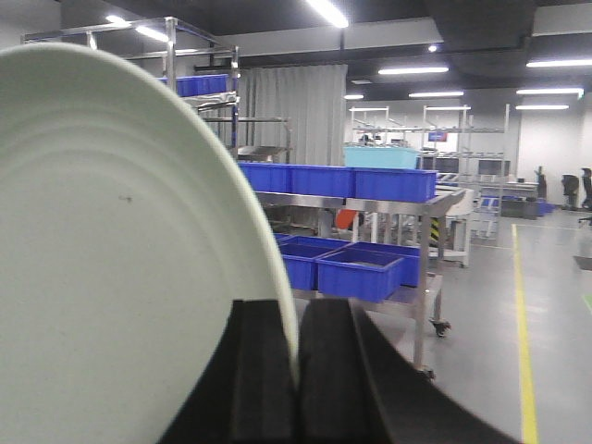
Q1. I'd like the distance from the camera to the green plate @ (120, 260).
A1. 16.7 centimetres

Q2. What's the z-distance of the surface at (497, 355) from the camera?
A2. 278.3 centimetres

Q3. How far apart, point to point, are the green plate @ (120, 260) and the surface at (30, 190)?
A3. 4.9 centimetres

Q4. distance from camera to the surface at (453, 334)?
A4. 305.9 centimetres

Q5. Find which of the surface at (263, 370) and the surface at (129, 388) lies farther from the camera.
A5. The surface at (129, 388)

